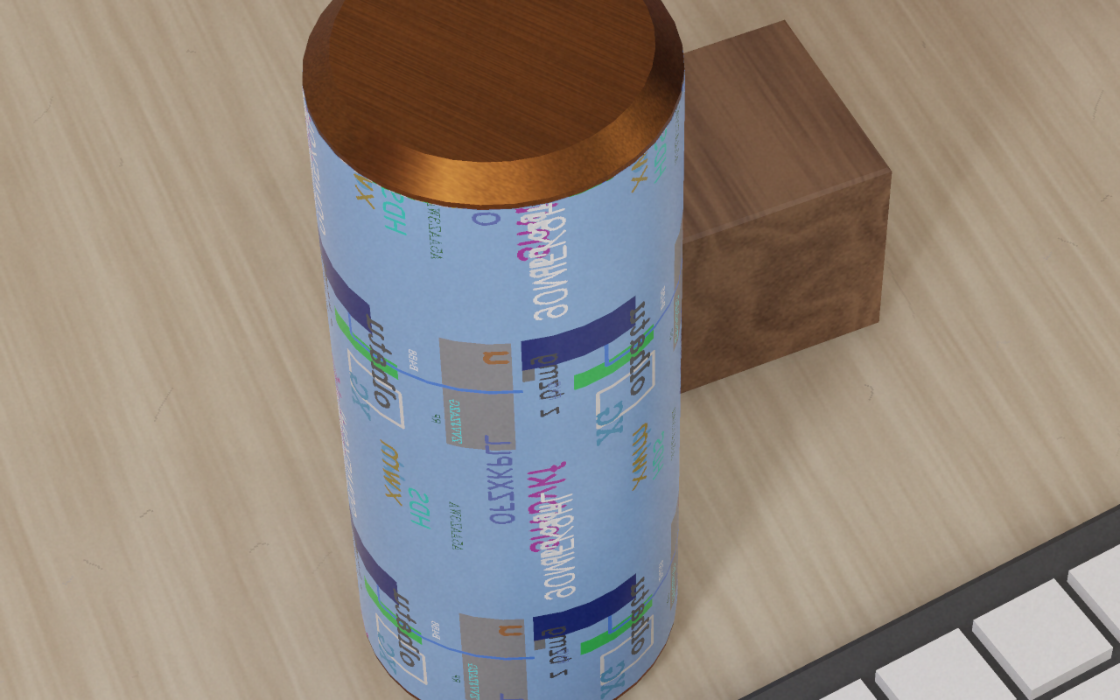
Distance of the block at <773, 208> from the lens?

55.3 centimeters

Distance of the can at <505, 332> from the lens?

45.3 centimeters

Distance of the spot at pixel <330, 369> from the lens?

58.5 centimeters

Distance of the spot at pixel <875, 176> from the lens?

55.7 centimeters

